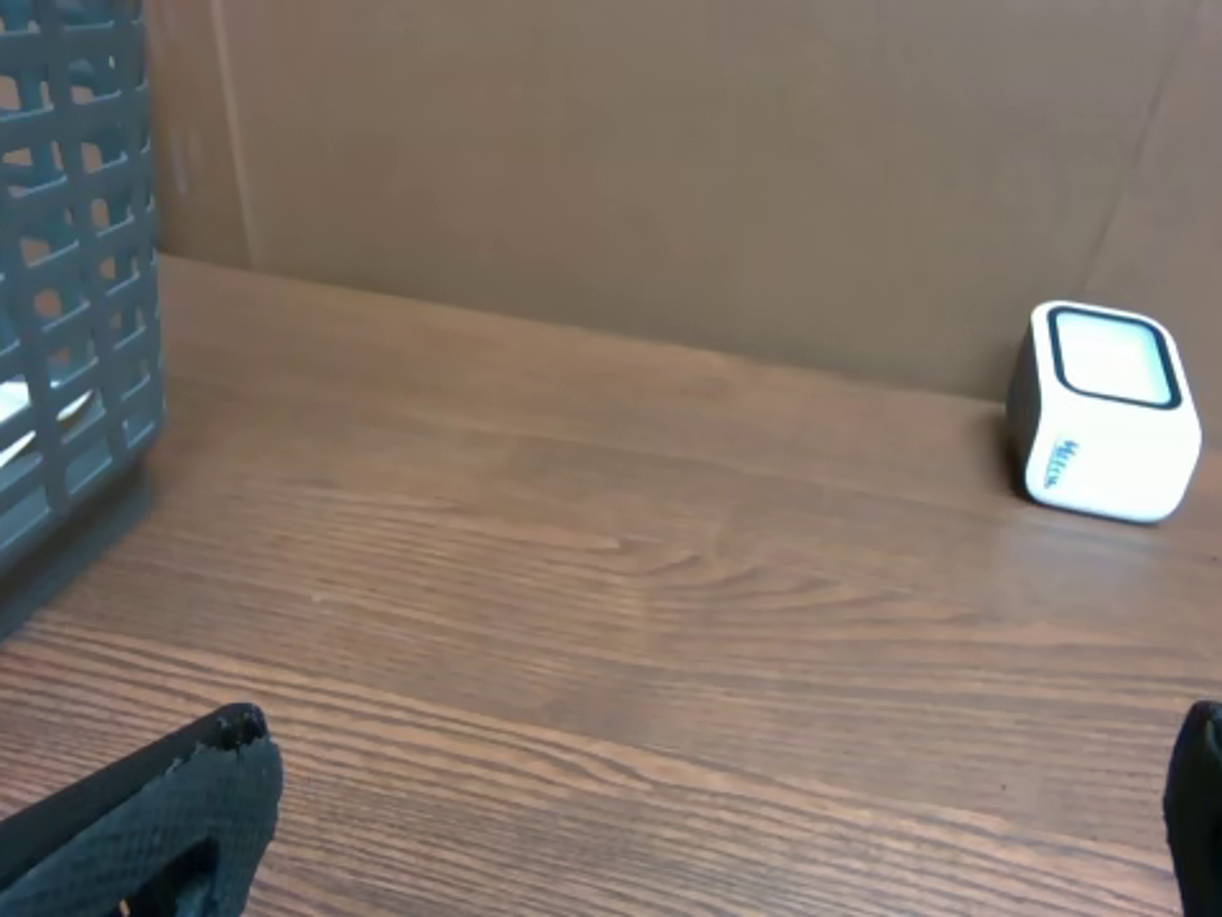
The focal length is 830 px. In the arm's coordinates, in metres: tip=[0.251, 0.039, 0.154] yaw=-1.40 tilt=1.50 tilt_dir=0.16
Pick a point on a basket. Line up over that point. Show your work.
Basket: pixel (14, 396)
Where the gripper would land: below the picture
Error right in the picture ~ -0.218 m
Error up in the picture ~ 0.185 m
Picture right, in the arm's axes = (cos(yaw), sin(yaw)) = (cos(-1.40), sin(-1.40)) = (0.170, -0.985)
Picture up, in the arm's axes = (-sin(yaw), cos(yaw)) = (0.985, 0.170)
Move = error right * picture right + error up * picture up = -0.218 * (0.170, -0.985) + 0.185 * (0.985, 0.170) = (0.145, 0.246) m
Target = tip + move = (0.251, 0.039) + (0.145, 0.246) = (0.396, 0.285) m
Distance to move = sqrt(0.145**2 + 0.246**2) = 0.286 m
Lined up before moving (within 0.02 m)? 0.286 >= 0.02, so no
